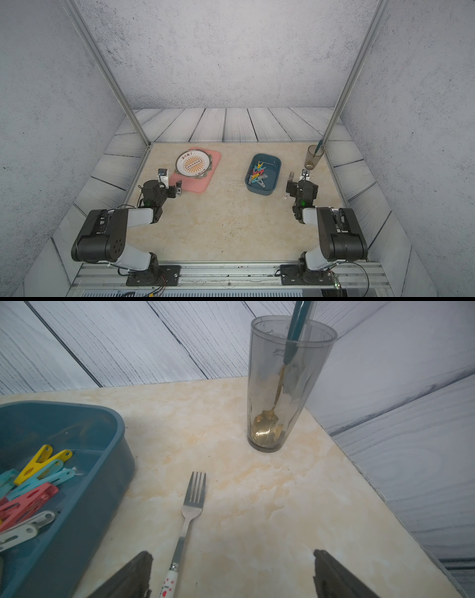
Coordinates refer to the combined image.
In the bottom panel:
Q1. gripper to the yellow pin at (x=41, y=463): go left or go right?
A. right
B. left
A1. B. left

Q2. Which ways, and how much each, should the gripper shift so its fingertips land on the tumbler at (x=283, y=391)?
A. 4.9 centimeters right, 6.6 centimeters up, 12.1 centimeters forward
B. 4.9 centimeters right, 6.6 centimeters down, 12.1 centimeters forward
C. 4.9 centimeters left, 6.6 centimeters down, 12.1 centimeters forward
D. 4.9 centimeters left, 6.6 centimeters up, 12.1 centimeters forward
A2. A. 4.9 centimeters right, 6.6 centimeters up, 12.1 centimeters forward

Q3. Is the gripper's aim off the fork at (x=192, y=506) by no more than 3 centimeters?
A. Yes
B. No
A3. B. No

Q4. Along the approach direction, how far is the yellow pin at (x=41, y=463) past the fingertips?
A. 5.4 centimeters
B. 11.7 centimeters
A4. B. 11.7 centimeters

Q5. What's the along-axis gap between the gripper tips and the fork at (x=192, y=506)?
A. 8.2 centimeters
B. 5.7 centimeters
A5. A. 8.2 centimeters

